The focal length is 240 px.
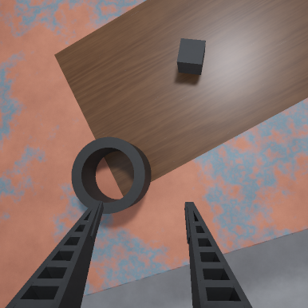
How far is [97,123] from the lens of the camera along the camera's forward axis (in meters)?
0.39

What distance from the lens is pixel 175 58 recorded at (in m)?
0.38

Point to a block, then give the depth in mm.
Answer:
(190,56), 340 mm

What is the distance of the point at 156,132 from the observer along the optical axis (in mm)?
376

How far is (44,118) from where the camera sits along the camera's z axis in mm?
412

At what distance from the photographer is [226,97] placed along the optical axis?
361 millimetres

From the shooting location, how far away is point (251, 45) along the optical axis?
0.36 m

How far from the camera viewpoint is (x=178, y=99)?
37.4 centimetres
